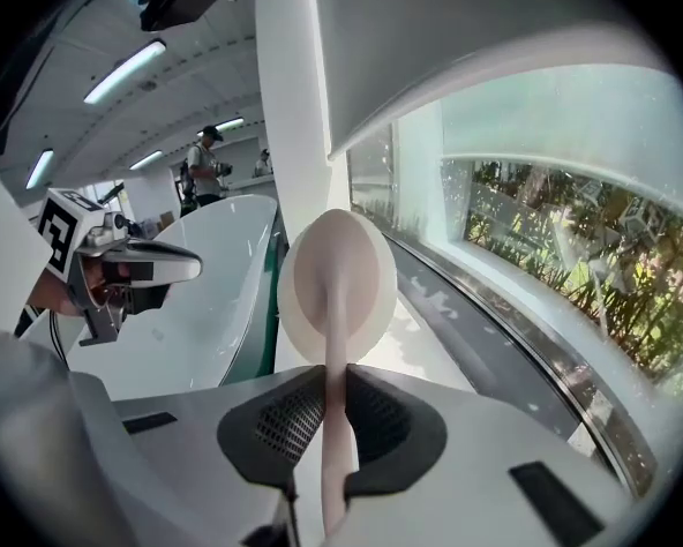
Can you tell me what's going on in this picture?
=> A gripper with dark textured fingers holds a pale pink handled object with a rounded end, near a white tub and a window with plants outside, while a person in a cap stands in the background.
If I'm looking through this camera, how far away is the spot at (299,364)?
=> 0.242 m.
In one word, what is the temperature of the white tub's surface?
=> Unknown
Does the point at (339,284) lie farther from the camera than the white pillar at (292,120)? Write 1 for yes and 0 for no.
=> 0
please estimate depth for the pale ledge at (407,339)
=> 0.271 m.
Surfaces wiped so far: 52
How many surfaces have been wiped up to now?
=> 52 surfaces
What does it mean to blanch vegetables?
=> Boil briefly, then cool in ice water
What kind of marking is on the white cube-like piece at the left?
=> It has a blocky black-and-white square marker pattern on it.
